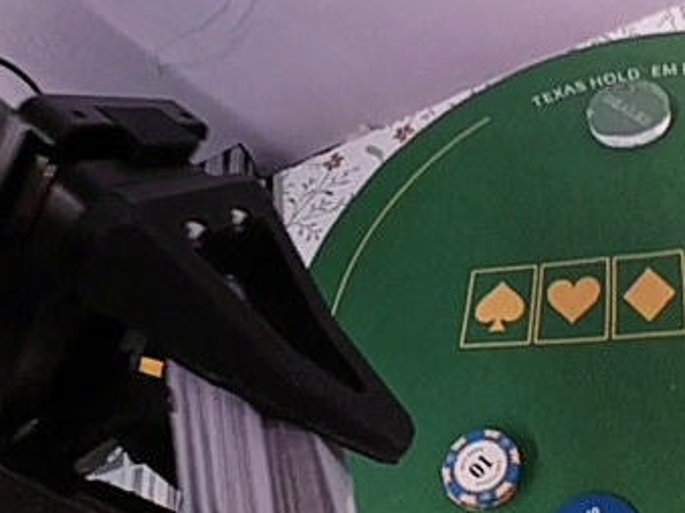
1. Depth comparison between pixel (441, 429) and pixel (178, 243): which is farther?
It would be pixel (441, 429).
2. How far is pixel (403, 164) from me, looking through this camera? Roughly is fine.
Around 53 centimeters.
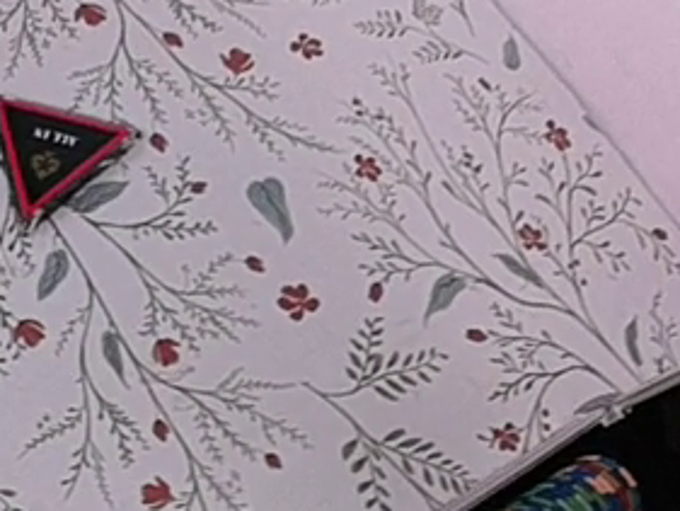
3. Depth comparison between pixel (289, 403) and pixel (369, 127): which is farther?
It would be pixel (369, 127).
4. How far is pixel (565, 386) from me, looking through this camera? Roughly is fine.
Around 37 centimeters.
